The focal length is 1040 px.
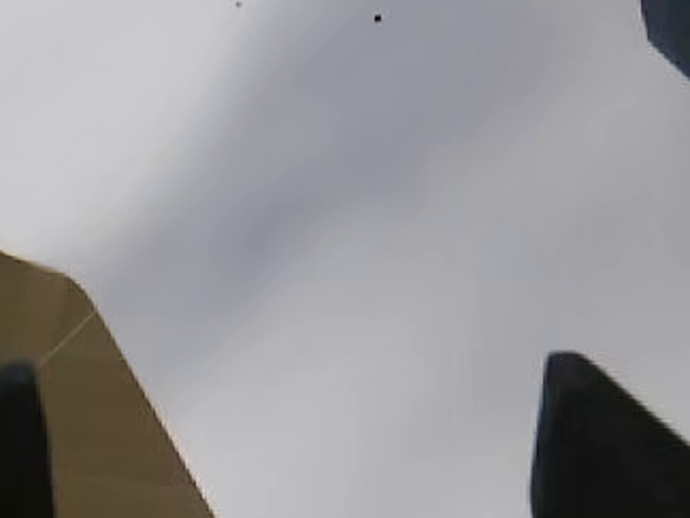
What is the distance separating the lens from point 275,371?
1.050ft

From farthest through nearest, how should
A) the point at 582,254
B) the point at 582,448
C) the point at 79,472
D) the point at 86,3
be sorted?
the point at 79,472, the point at 86,3, the point at 582,254, the point at 582,448

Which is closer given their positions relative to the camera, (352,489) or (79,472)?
(352,489)

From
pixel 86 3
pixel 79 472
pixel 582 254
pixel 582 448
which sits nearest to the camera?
pixel 582 448

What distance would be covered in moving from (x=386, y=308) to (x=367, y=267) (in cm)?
1.5

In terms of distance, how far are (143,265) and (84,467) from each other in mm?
864

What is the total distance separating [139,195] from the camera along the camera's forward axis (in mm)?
366

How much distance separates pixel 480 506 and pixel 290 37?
170 millimetres

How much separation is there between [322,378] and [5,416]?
214 millimetres

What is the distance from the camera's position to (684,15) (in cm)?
22.6

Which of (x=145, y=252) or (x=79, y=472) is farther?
(x=79, y=472)

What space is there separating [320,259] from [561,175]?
0.255 feet

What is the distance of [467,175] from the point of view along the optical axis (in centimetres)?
31.2

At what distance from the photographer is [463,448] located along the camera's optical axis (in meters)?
0.29

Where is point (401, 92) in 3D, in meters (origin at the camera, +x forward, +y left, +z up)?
(0.331, -0.018, 0.053)

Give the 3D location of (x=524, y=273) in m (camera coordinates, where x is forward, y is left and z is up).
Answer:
(0.295, -0.050, -0.004)

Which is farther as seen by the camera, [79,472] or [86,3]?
[79,472]

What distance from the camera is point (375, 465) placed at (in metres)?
0.30

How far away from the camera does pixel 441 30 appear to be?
332mm

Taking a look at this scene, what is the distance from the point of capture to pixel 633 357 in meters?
0.28

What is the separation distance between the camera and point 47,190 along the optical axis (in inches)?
15.17

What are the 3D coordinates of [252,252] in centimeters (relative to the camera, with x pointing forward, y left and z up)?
(33.8, 3.0, 0.2)

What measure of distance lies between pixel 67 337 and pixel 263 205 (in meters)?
0.92
